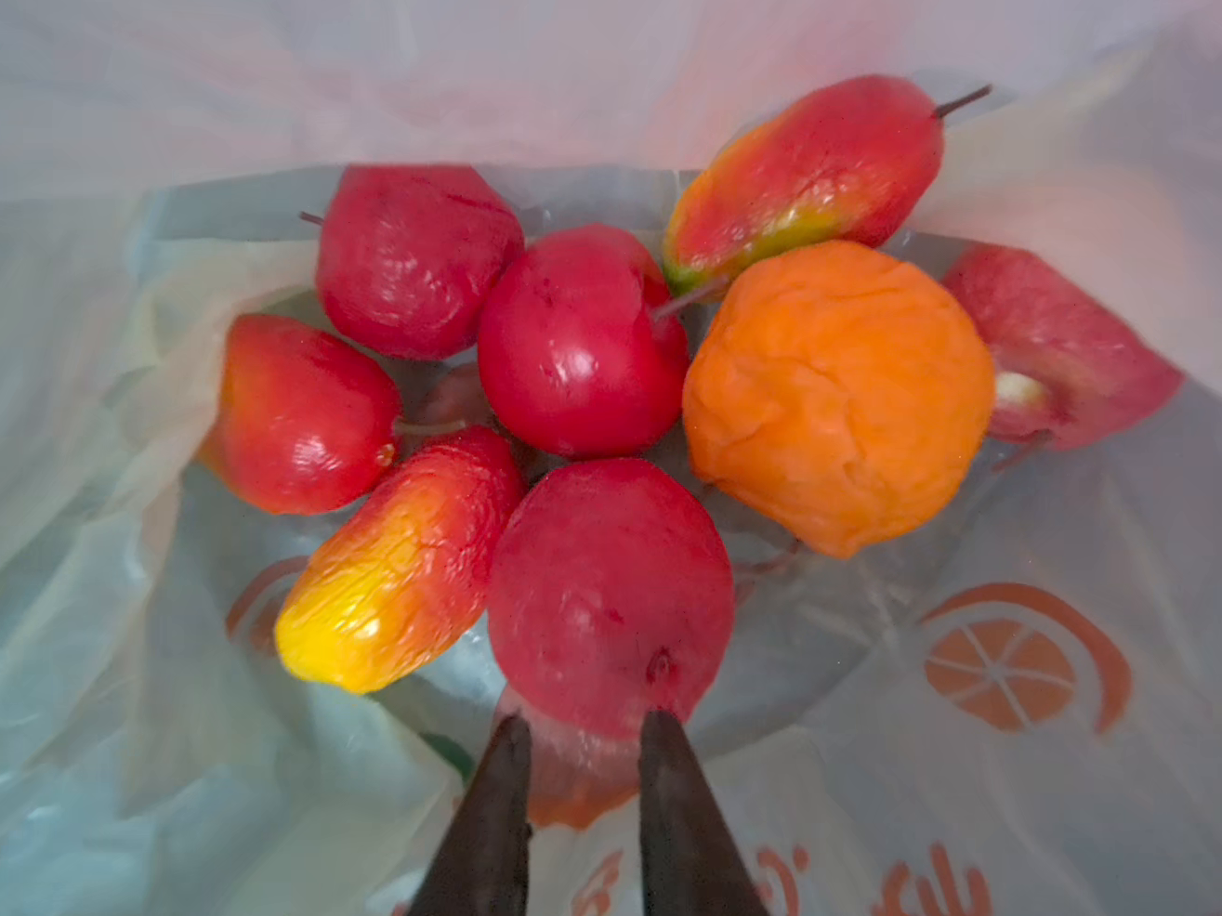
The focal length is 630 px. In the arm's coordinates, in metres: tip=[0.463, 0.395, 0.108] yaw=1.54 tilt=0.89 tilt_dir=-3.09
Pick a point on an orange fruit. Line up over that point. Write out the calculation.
Orange fruit: at (839, 395)
Going straight down, the gripper lands at: (601, 725)
Gap right in the image ≈ 0.051 m
Gap up in the image ≈ 0.060 m
Image right, in the arm's axes = (cos(yaw), sin(yaw)) = (cos(1.54), sin(1.54)) = (0.031, 1.000)
Image up, in the arm's axes = (-sin(yaw), cos(yaw)) = (-1.000, 0.031)
Move = gap right × image right + gap up × image up = 0.051 × (0.031, 1.000) + 0.060 × (-1.000, 0.031) = (-0.058, 0.053) m
New position = tip + move = (0.463, 0.395) + (-0.058, 0.053) = (0.405, 0.448) m
Distance to move = √((-0.058)² + 0.053²) = 0.079 m
Lined up already (within 0.02 m)? 0.079 ≥ 0.02, so no
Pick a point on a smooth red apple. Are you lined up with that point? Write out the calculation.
Smooth red apple: at (1081, 379)
Going straight down, the gripper lands at: (601, 725)
Gap right in the image ≈ 0.118 m
Gap up in the image ≈ 0.072 m
Image right, in the arm's axes = (cos(yaw), sin(yaw)) = (cos(1.54), sin(1.54)) = (0.031, 1.000)
Image up, in the arm's axes = (-sin(yaw), cos(yaw)) = (-1.000, 0.031)
Move = gap right × image right + gap up × image up = 0.118 × (0.031, 1.000) + 0.072 × (-1.000, 0.031) = (-0.068, 0.120) m
New position = tip + move = (0.463, 0.395) + (-0.068, 0.120) = (0.395, 0.515) m
Distance to move = √((-0.068)² + 0.120²) = 0.138 m
Lined up (within 0.02 m)? 0.138 ≥ 0.02, so no
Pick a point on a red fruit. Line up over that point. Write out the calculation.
Red fruit: at (584, 367)
Going straight down, the gripper lands at: (601, 725)
Gap right in the image ≈ -0.003 m
Gap up in the image ≈ 0.075 m
Image right, in the arm's axes = (cos(yaw), sin(yaw)) = (cos(1.54), sin(1.54)) = (0.031, 1.000)
Image up, in the arm's axes = (-sin(yaw), cos(yaw)) = (-1.000, 0.031)
Move = gap right × image right + gap up × image up = -0.003 × (0.031, 1.000) + 0.075 × (-1.000, 0.031) = (-0.075, -0.001) m
New position = tip + move = (0.463, 0.395) + (-0.075, -0.001) = (0.388, 0.394) m
Distance to move = √((-0.075)² + (-0.001)²) = 0.075 m
Lined up already (within 0.02 m)? 0.075 ≥ 0.02, so no
